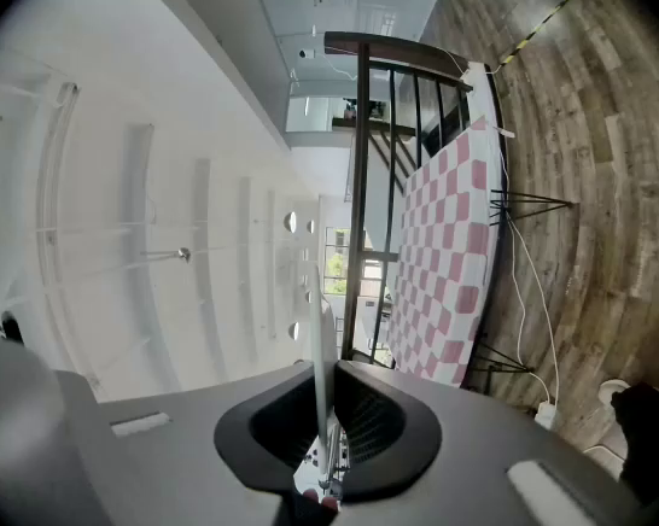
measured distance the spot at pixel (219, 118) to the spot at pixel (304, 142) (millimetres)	1839
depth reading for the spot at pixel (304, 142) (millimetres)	3277
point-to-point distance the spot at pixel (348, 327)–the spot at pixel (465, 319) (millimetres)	801
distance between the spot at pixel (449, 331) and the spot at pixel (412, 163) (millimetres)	2632
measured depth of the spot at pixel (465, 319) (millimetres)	468
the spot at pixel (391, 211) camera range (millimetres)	1110
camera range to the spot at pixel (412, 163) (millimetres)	2344
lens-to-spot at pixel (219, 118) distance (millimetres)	1778
